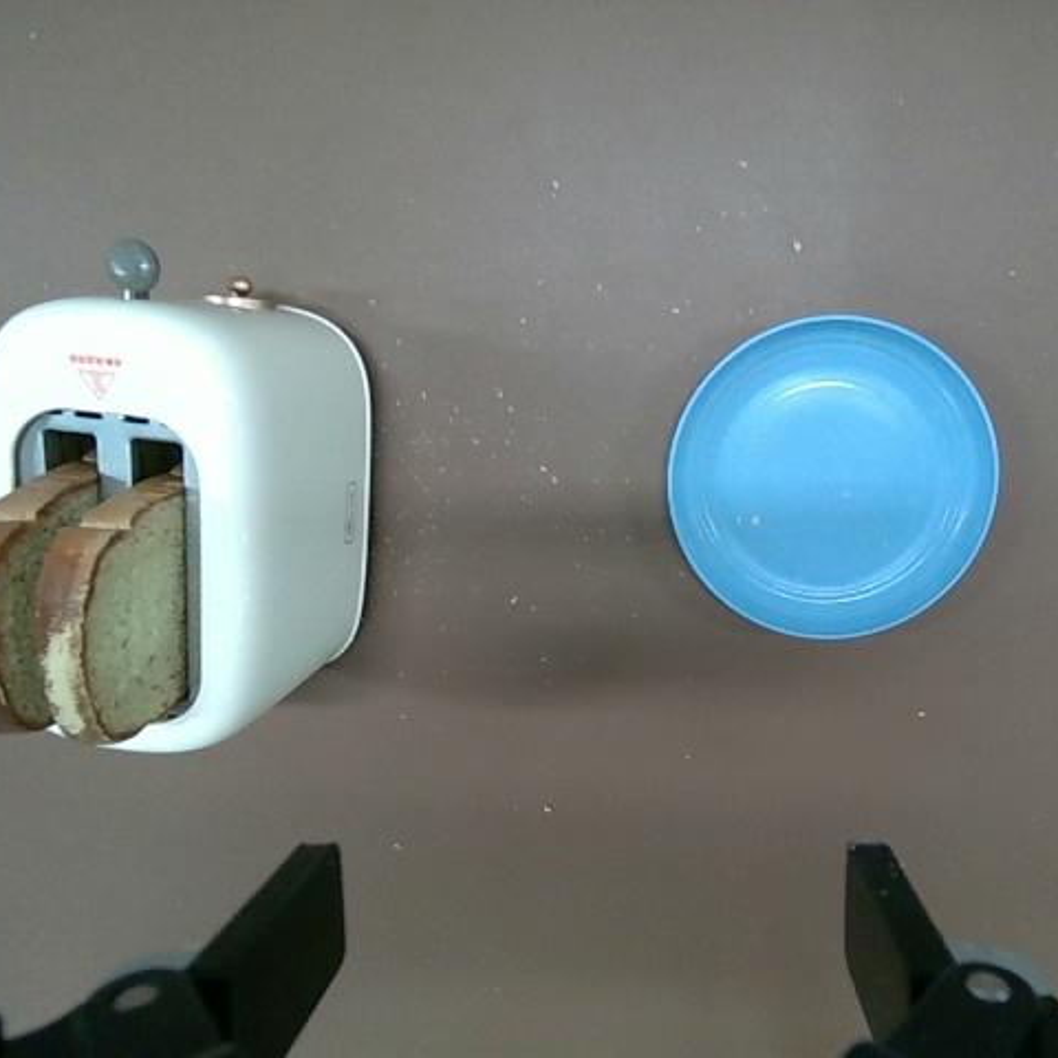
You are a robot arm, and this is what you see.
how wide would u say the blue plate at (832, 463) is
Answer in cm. Roughly 19.9 centimeters.
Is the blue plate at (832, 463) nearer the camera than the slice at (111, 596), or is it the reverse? The slice.
